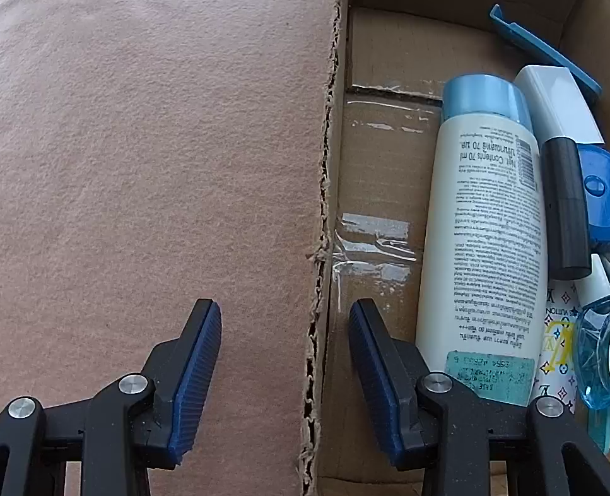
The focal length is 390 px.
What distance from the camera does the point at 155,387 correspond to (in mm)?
81

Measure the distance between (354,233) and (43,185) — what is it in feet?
0.469

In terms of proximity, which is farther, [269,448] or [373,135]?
[373,135]

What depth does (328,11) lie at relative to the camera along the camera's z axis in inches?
8.11

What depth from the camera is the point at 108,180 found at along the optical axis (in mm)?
154

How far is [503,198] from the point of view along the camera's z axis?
0.392 ft

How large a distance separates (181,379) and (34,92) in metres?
0.197

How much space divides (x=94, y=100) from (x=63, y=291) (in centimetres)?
10.3

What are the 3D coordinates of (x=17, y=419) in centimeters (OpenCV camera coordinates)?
(-6.1, 3.9, 6.2)

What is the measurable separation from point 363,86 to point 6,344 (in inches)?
7.84

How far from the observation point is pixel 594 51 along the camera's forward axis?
168mm

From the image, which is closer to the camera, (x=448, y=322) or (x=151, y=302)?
(x=448, y=322)

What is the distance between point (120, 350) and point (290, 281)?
0.224 ft

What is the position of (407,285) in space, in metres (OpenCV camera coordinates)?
(0.038, 0.014, 0.140)

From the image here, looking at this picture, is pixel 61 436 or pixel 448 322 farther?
pixel 448 322

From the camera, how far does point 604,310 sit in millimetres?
109

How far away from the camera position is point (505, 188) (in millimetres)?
121

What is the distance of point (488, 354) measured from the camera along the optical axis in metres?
0.101

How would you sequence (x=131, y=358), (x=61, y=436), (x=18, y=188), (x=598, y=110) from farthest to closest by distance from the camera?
(x=598, y=110) → (x=18, y=188) → (x=131, y=358) → (x=61, y=436)

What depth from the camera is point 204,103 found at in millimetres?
172

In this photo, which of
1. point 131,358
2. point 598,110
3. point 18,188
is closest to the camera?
point 131,358

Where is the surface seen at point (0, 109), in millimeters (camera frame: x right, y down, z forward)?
(-181, -78, 168)

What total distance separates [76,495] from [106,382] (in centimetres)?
5.0
